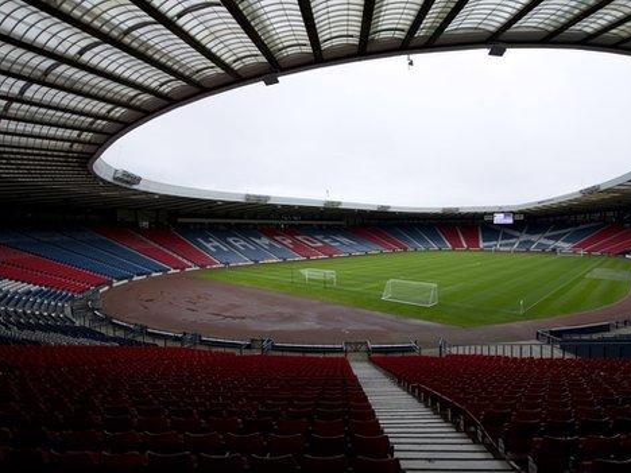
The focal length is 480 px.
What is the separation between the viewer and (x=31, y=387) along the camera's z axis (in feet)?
31.8

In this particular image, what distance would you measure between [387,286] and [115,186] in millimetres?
27420

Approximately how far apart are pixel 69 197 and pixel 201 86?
125 ft

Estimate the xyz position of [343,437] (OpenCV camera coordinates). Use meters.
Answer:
(0.37, 2.64, 6.28)

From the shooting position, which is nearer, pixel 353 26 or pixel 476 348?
pixel 353 26

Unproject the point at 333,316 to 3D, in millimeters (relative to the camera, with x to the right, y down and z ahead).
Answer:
(1410, 6054, 36378)

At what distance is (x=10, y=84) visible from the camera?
20283mm

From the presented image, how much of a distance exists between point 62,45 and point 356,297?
3157cm

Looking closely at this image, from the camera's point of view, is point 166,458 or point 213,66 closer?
point 166,458

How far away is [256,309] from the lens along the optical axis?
39140 millimetres

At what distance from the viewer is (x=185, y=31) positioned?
1693 centimetres

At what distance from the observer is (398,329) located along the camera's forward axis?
1263 inches

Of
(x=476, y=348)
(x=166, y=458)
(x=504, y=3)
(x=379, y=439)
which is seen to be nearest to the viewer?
(x=166, y=458)

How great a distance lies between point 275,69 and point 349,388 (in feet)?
47.0

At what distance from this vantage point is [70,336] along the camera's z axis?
26.8 m

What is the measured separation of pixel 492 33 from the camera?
1849cm

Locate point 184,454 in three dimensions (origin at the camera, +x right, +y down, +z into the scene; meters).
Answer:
(-1.43, 2.38, 5.28)

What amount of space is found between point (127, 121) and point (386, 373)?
19806mm

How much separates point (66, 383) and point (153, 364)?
5425 mm

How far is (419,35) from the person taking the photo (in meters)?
18.3

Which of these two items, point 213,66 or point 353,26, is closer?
point 353,26

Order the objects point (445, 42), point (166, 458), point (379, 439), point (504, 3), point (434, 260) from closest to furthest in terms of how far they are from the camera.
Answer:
1. point (166, 458)
2. point (379, 439)
3. point (504, 3)
4. point (445, 42)
5. point (434, 260)

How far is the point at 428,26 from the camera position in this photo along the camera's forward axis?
17546 mm
